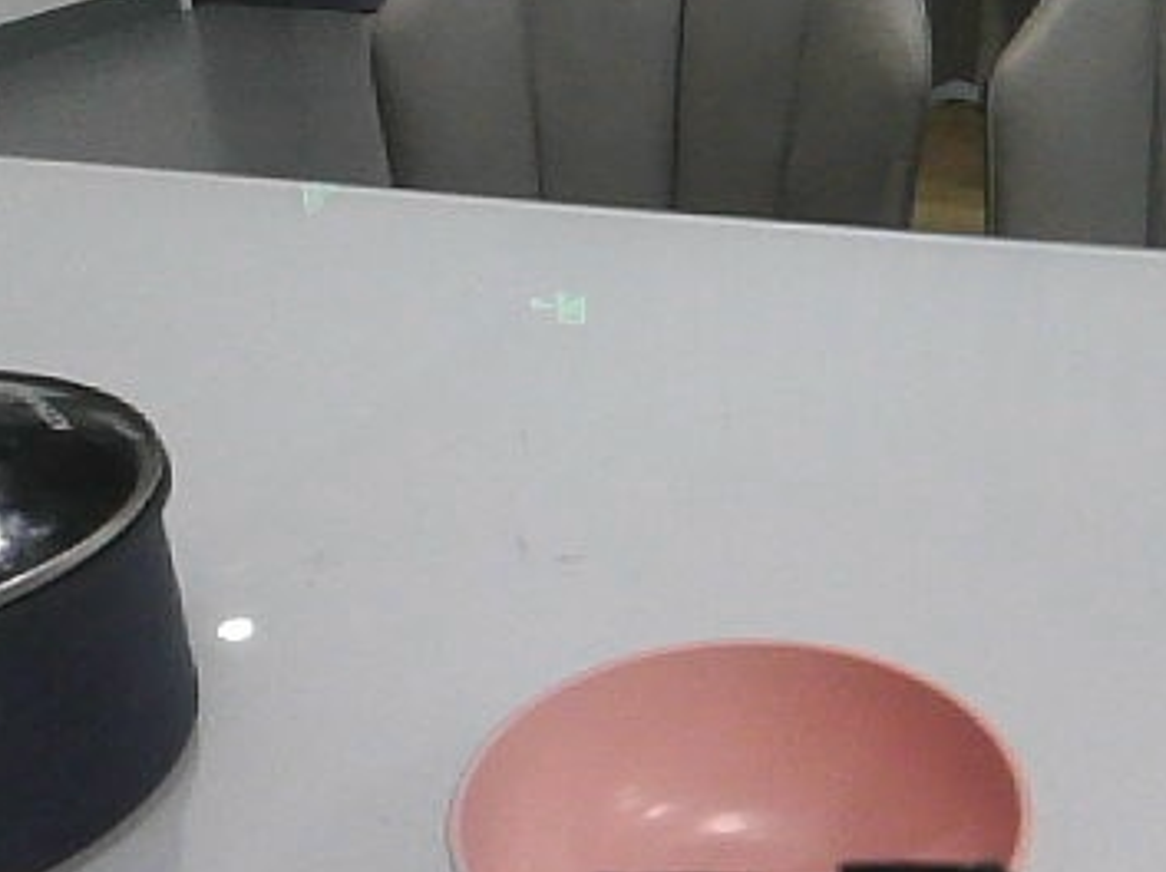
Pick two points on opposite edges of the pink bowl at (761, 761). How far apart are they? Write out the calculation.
Real size ≈ 13.5 cm
Opposite edges: (449, 832), (1022, 789)
Apparent size = √((1022 - 449)² + (832 - 789)²) = 575 px
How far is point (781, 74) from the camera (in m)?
1.374
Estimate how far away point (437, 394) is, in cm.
73.2
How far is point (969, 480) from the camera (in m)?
0.651
